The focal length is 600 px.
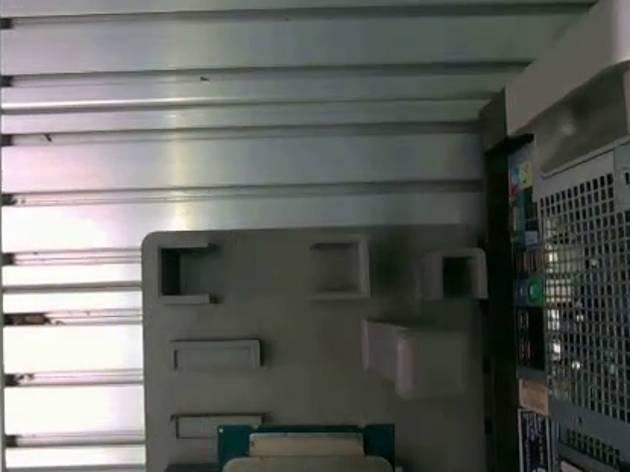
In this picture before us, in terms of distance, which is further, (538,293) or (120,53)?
(120,53)

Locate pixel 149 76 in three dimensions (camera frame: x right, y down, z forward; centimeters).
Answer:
(-11.0, -10.6, 40.0)

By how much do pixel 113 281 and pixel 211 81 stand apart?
148 millimetres

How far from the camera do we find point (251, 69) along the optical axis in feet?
1.326

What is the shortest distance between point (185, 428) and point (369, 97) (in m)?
0.245

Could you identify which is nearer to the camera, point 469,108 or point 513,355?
point 513,355

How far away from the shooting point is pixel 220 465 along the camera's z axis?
0.141 m

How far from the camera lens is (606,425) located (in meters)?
0.281

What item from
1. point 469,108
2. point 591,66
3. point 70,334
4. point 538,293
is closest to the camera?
point 591,66

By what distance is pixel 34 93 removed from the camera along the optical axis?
391mm

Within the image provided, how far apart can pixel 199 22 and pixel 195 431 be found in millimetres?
267

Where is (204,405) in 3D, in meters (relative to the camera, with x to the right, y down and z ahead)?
(-0.071, 0.108, 0.372)

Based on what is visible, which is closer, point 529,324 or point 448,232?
point 529,324

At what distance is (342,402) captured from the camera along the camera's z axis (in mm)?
380

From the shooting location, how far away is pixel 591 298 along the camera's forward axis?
295 mm

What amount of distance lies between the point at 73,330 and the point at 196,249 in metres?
0.102

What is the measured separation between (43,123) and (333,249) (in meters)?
0.209

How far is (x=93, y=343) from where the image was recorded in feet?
1.241

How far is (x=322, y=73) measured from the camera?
16.10 inches

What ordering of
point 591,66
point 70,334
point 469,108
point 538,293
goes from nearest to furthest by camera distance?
point 591,66, point 538,293, point 70,334, point 469,108

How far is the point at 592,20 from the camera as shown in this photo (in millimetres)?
264

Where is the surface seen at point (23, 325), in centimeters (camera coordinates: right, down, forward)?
(-19.1, 5.8, 37.7)

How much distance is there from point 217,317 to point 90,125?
0.503ft
